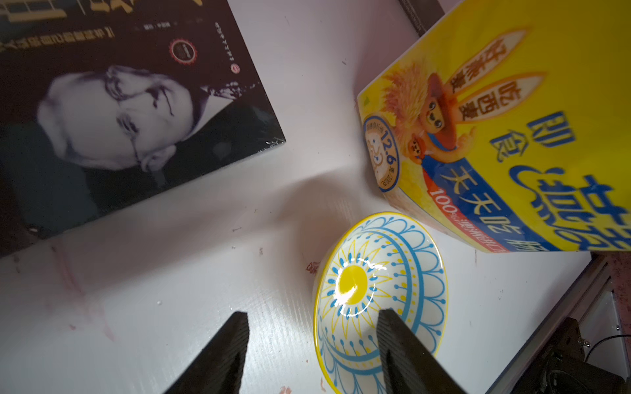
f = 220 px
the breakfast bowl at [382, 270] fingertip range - 128 mm
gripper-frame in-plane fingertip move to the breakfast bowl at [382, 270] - right 64 mm, down 63 mm
